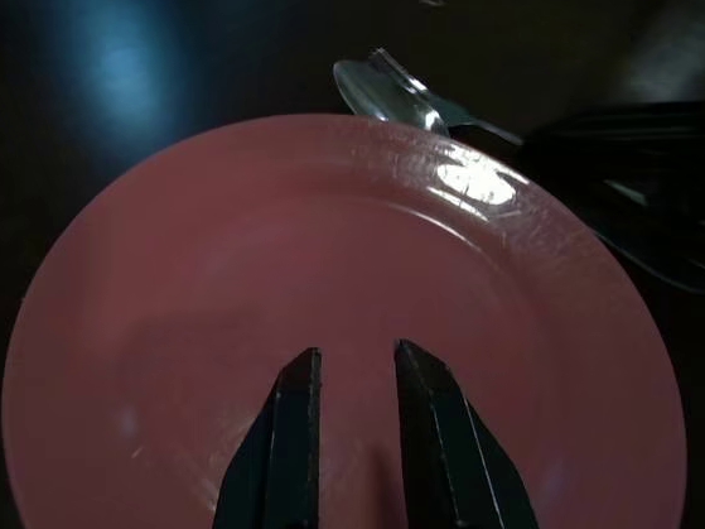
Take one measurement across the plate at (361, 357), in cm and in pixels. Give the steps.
True size ≈ 20.2 cm
Edge pixels: (8, 357), (667, 357)
Size in the image = 667 - 8 = 659 px
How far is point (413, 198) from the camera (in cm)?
21.4
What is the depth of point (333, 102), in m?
0.26
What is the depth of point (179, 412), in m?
0.15
